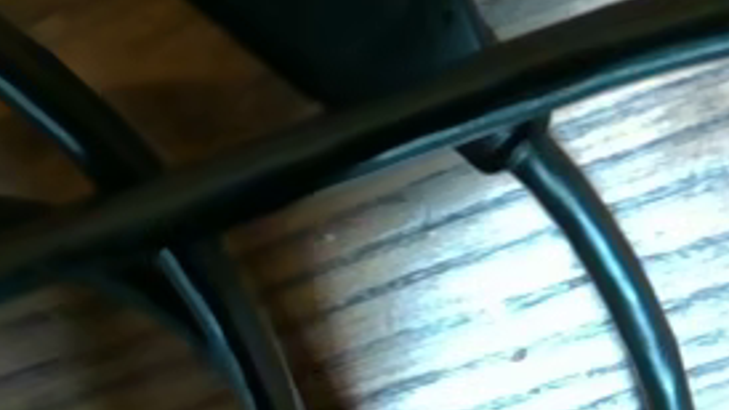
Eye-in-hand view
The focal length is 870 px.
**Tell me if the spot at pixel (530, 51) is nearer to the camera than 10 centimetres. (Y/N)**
Y

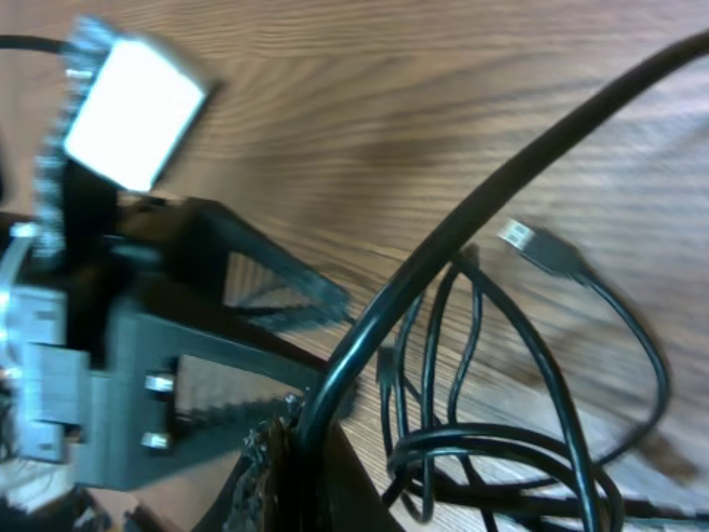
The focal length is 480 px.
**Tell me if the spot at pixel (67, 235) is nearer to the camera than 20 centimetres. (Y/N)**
Y

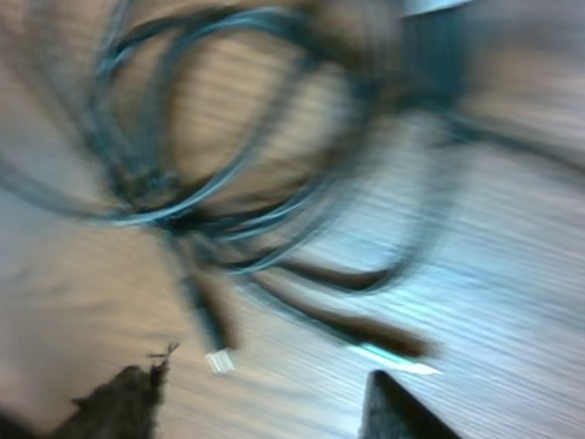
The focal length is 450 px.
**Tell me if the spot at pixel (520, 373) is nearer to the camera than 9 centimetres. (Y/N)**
N

